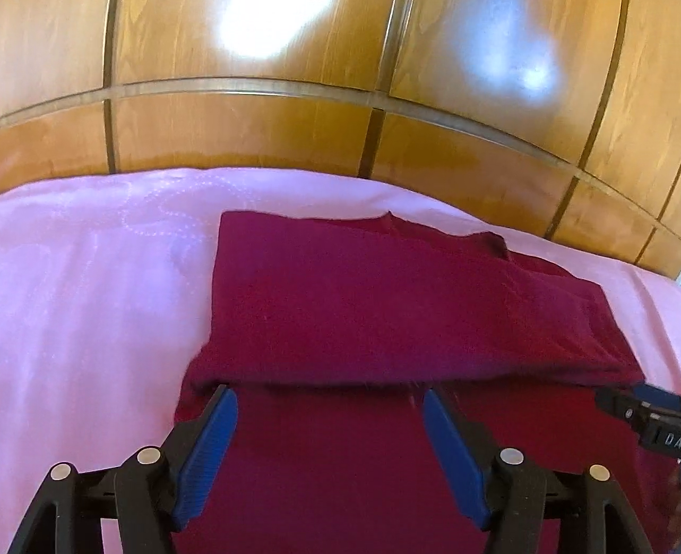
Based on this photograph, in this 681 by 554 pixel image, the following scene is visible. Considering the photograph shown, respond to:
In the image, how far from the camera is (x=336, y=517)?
12.5 centimetres

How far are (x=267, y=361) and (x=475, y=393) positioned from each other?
134 millimetres

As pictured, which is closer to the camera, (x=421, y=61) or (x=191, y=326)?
(x=191, y=326)

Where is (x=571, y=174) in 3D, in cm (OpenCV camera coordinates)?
(42.3, -20.0, 47.4)

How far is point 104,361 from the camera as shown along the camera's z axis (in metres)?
0.17

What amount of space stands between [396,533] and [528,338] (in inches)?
6.71

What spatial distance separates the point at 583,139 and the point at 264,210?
21.77 inches

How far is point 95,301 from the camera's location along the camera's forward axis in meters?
0.20

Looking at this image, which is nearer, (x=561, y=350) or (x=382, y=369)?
(x=382, y=369)

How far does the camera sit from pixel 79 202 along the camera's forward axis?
0.31m

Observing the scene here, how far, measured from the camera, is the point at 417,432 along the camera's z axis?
0.17 meters

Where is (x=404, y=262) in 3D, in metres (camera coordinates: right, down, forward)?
(0.051, -0.012, 0.256)

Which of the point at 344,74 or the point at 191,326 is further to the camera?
the point at 344,74

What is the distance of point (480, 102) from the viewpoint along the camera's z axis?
40.2 centimetres

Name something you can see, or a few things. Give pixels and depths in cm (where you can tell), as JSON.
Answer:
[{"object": "dark red shirt", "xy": [385, 316], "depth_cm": 21.0}, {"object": "glossy wooden headboard", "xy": [278, 114], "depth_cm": 39.9}, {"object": "pink bedsheet", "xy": [40, 326]}]

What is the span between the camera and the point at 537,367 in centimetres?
19.9

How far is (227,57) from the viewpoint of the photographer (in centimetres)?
33.9

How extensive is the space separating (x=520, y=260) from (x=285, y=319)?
28.4 centimetres
